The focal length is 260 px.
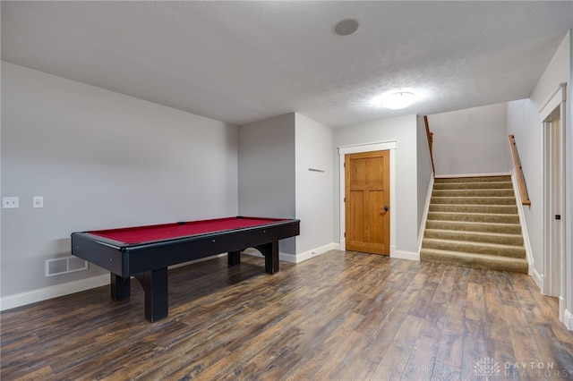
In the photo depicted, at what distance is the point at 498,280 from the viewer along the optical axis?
339 centimetres

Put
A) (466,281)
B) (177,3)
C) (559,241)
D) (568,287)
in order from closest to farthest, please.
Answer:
(177,3) < (568,287) < (559,241) < (466,281)

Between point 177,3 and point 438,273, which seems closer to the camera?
point 177,3

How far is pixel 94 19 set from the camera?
2002mm

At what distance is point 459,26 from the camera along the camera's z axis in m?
2.10

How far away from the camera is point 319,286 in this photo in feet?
10.6

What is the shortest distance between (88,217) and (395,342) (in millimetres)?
3577

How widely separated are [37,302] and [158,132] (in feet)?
8.16

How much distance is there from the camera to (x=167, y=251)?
2.26 metres

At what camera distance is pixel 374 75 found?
2971 millimetres

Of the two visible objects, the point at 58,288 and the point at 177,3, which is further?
the point at 58,288

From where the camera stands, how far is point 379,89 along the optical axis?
3359mm

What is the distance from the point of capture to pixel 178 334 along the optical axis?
2152 millimetres

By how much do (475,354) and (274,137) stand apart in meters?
3.82

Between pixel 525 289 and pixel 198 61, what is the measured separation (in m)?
4.49

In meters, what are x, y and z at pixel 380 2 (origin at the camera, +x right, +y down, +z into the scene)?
(0.66, -1.33, 1.84)

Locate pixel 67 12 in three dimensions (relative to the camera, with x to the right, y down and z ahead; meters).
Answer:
(-1.62, -1.32, 1.93)

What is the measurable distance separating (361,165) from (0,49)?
4.95 m

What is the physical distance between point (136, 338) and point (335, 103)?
3633mm

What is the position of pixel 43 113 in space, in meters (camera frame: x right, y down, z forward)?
(-2.71, -0.86, 2.90)

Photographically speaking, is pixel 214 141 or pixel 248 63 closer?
pixel 248 63

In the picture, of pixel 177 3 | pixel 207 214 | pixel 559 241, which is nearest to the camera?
pixel 177 3

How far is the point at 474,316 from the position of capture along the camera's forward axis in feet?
7.98
